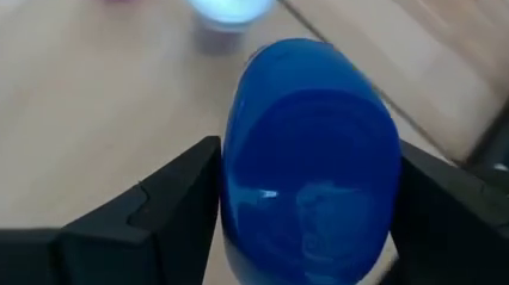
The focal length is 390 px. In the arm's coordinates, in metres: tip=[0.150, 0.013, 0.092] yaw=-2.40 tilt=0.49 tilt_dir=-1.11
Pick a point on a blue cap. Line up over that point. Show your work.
Blue cap: pixel (311, 152)
Where the gripper would land: (300, 152)
Offset right in the picture ≈ -0.006 m (as if seen from straight overhead; perspective puts the point's pixel right of the landing spot)
Offset up in the picture ≈ 0.002 m
Picture right, in the arm's axes = (cos(yaw), sin(yaw)) = (cos(-2.40), sin(-2.40)) = (-0.737, -0.675)
Picture up, in the arm's axes = (-sin(yaw), cos(yaw)) = (0.675, -0.737)
Move = offset right × picture right + offset up × picture up = -0.006 × (-0.737, -0.675) + 0.002 × (0.675, -0.737) = (0.006, 0.003) m
New position = tip + move = (0.150, 0.013) + (0.006, 0.003) = (0.156, 0.016) m
Length of the move = √(0.006² + 0.003²) = 0.007 m
Lined up before the move (within 0.02 m)? 0.007 < 0.02, so yes
